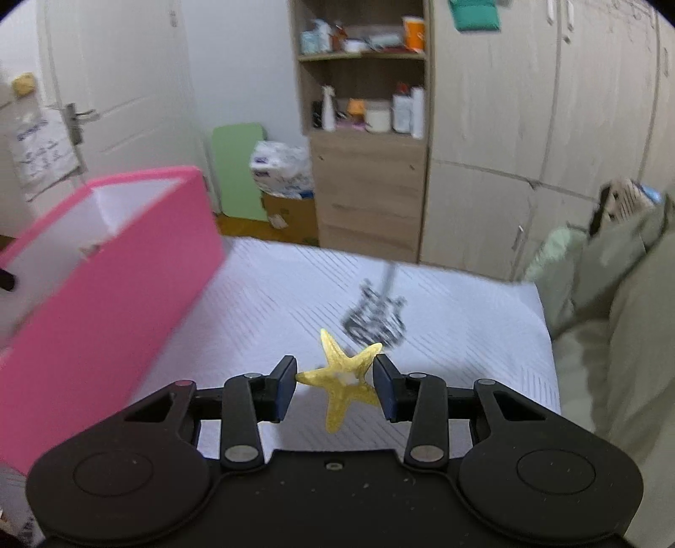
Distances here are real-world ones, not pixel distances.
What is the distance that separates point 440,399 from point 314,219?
4.815 feet

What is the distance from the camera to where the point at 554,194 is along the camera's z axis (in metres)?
0.830

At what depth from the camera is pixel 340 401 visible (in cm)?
13.8

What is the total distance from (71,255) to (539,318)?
540 millimetres

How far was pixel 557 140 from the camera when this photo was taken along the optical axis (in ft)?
2.345

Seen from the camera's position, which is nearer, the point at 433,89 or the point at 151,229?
the point at 151,229

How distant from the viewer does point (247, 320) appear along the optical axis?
0.268m

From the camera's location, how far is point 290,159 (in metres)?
1.340

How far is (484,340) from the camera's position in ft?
0.786

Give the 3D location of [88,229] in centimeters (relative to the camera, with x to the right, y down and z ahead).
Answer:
(-33.1, -8.2, 31.7)

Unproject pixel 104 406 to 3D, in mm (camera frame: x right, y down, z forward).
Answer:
(-173, 86, 175)

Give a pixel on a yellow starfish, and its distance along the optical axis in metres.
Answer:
(343, 381), 0.142 metres

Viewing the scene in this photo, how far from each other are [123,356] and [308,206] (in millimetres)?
1340

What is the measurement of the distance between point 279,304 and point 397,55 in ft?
3.228

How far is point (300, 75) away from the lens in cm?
97.7

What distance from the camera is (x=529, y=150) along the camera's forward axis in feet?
2.571

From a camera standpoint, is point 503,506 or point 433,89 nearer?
point 503,506

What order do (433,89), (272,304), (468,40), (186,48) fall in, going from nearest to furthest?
(272,304) < (468,40) < (433,89) < (186,48)
